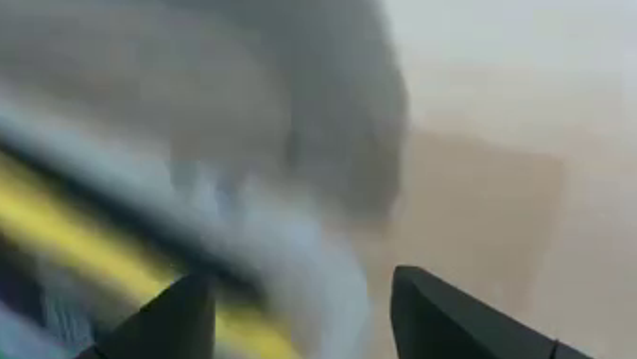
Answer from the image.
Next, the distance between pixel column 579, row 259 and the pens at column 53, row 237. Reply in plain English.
Just about 14.6 cm.

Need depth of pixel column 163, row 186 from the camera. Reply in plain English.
About 17.6 cm.

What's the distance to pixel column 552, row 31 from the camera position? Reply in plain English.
Roughly 14.8 cm.

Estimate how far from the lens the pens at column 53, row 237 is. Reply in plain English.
Maybe 18.3 cm.

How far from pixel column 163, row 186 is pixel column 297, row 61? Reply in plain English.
Around 5.3 cm, point to point.

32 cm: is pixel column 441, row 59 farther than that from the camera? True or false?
false

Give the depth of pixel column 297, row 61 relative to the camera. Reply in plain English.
16.5 cm.

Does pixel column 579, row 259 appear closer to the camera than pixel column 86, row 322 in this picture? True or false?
true

